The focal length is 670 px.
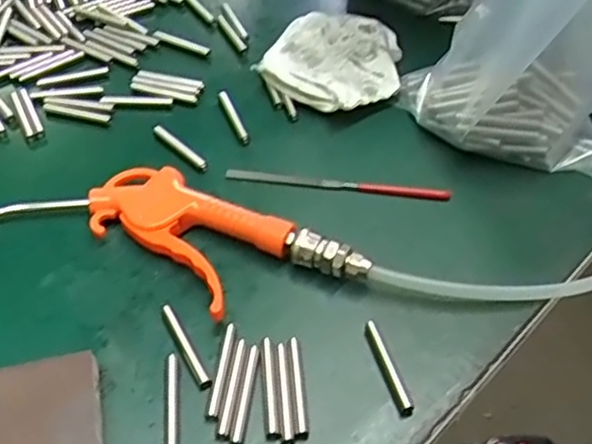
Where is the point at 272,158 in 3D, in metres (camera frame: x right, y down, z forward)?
(-0.018, -0.049, 0.516)

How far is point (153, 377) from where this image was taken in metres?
0.38

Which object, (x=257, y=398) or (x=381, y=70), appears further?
(x=381, y=70)

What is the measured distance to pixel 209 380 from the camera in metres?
0.38

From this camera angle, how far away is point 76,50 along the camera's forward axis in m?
0.58

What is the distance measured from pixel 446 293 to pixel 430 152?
0.481 feet

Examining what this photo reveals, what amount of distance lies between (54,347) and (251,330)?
11.8 cm

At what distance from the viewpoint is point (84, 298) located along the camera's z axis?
1.364 feet

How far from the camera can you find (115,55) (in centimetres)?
57.5

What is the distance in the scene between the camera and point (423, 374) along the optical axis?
381 mm

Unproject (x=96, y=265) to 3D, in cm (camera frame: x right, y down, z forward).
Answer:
(-13.1, 2.8, 43.4)

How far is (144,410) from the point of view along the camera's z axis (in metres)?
0.37

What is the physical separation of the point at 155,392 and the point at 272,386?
6.6cm

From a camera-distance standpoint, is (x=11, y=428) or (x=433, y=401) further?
(x=433, y=401)

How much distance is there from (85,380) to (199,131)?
0.23m

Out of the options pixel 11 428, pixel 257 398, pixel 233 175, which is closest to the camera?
pixel 11 428

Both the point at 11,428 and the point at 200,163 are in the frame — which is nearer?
the point at 11,428

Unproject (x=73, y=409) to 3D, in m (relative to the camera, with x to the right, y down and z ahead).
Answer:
(-0.116, 0.098, 0.345)

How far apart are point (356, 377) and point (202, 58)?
328 mm

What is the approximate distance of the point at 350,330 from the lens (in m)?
0.41

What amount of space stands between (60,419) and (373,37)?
0.39 m

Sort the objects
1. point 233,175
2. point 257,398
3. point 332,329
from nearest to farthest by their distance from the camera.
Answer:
1. point 257,398
2. point 332,329
3. point 233,175

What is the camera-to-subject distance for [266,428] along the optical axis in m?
0.36
